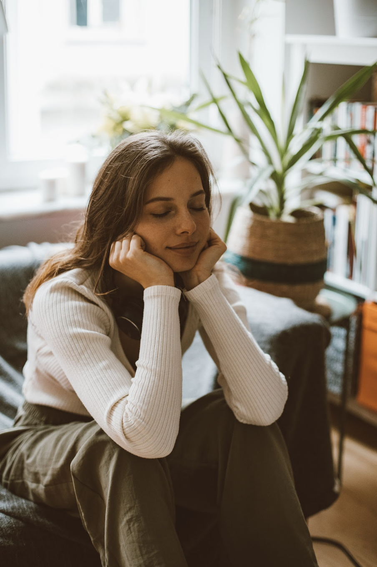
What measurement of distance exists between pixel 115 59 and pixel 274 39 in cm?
65

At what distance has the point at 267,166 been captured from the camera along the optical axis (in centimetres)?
179

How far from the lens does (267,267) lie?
5.82 feet

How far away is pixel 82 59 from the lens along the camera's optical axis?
7.64 feet

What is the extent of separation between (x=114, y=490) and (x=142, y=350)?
253 millimetres

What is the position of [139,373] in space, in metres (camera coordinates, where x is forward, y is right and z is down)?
(1.07, -0.09, 0.17)

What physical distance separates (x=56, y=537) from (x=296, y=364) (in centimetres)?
71

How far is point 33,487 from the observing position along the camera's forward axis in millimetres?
1172

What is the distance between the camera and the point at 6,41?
2.12m

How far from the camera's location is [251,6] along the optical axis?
2.34m

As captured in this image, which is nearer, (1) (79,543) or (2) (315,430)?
(1) (79,543)

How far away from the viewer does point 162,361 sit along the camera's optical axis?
108 centimetres

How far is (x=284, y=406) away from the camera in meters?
1.33

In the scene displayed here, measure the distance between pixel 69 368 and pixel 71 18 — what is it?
165 centimetres

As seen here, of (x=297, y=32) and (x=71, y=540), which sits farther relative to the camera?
(x=297, y=32)

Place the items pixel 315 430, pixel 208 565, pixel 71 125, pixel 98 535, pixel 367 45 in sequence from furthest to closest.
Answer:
pixel 71 125 → pixel 367 45 → pixel 315 430 → pixel 208 565 → pixel 98 535

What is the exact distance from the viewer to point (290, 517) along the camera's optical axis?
3.59ft

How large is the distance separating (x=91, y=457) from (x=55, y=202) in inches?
50.2

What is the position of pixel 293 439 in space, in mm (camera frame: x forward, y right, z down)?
(1531, 277, 410)

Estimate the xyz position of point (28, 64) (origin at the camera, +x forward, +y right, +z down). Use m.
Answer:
(2.21, -0.61, -0.83)

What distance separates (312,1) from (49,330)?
1679 millimetres

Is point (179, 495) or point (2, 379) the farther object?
point (2, 379)

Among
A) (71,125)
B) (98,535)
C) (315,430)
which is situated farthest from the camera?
(71,125)
